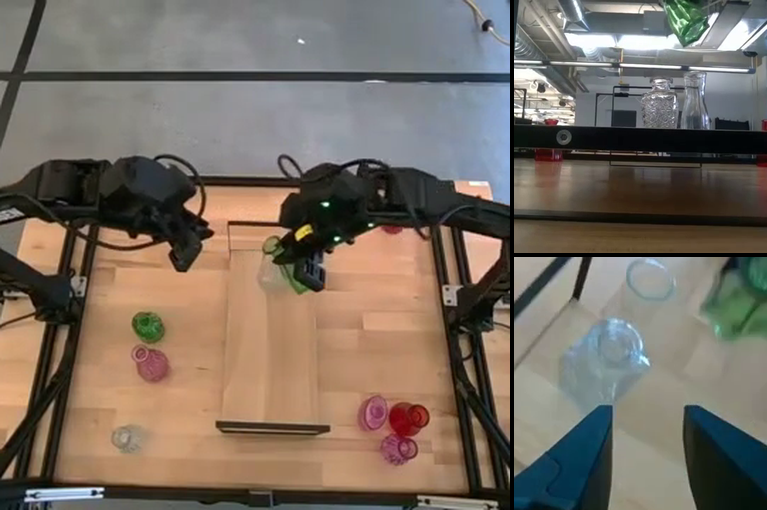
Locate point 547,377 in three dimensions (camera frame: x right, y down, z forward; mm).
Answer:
(-104, -7, 427)

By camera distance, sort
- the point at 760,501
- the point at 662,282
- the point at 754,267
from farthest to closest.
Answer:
the point at 662,282
the point at 754,267
the point at 760,501

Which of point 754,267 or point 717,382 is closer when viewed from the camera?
point 754,267

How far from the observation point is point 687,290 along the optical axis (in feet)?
1.93

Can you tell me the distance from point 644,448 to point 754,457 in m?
0.36

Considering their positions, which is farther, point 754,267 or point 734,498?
point 754,267

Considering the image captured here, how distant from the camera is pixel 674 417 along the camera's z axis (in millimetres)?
459

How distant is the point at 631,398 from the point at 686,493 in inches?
4.69

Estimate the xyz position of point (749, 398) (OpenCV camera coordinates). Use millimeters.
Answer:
(151, 20, 553)

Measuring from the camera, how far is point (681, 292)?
0.58 meters

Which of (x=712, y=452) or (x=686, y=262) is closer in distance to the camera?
(x=712, y=452)

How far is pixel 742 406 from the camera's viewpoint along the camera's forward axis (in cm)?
54.5

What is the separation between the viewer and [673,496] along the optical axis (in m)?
0.43

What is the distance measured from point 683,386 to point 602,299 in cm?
17.1

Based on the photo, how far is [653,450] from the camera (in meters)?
0.44

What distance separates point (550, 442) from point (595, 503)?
34.5cm

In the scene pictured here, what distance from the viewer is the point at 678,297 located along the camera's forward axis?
57.7cm

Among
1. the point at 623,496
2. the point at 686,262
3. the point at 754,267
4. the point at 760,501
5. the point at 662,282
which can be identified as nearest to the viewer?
the point at 760,501

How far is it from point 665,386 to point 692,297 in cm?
18.6

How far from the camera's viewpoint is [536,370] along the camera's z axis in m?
0.42

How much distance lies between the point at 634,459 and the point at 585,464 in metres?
0.36

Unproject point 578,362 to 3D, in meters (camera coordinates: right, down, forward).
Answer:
(-0.055, -0.019, 0.339)

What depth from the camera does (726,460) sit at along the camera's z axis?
78mm
